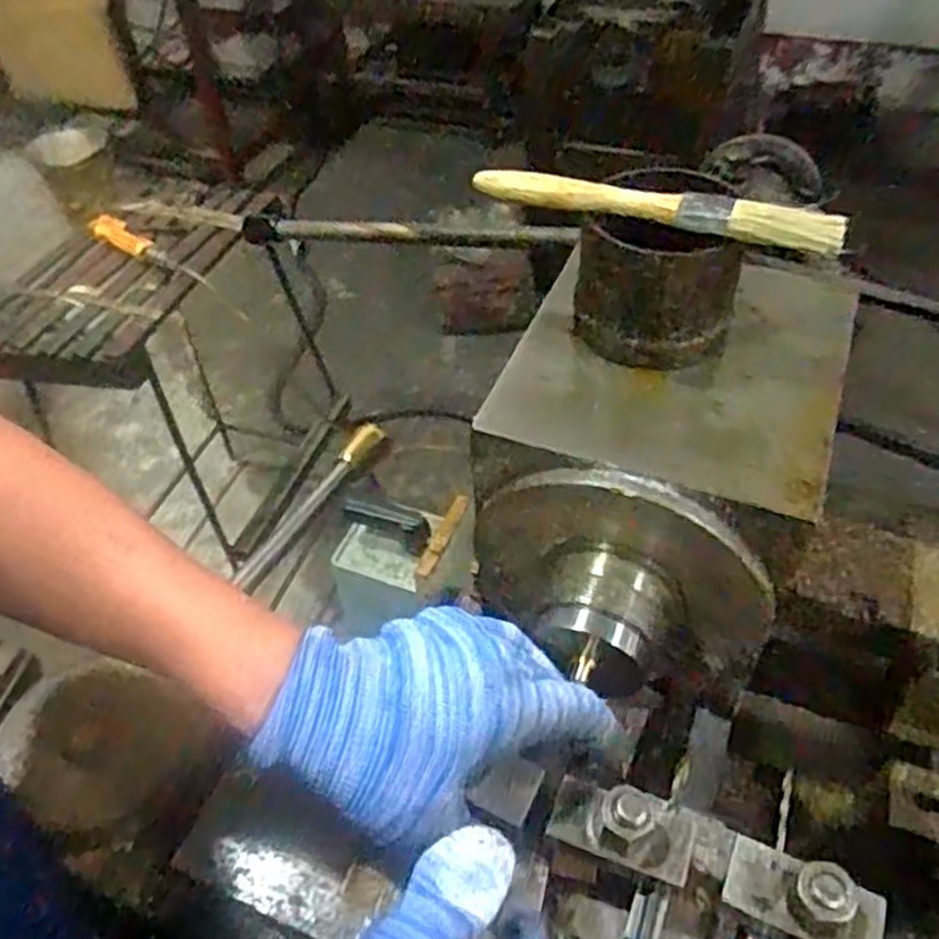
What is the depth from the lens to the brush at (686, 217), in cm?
36.2
